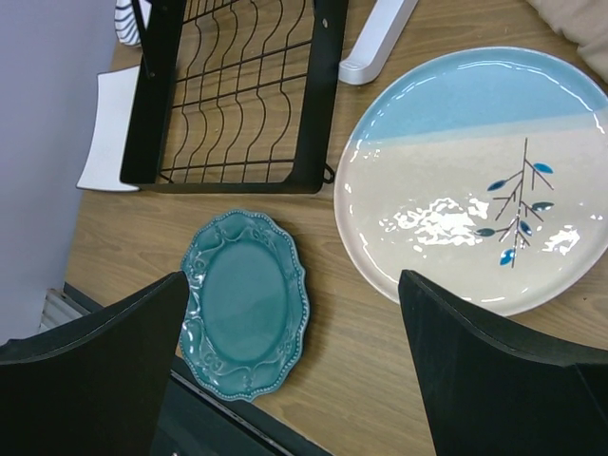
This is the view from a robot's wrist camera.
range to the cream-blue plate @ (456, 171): 291 millimeters
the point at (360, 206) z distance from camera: 333 millimeters
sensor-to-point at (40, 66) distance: 650 millimeters
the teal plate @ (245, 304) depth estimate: 414 millimeters
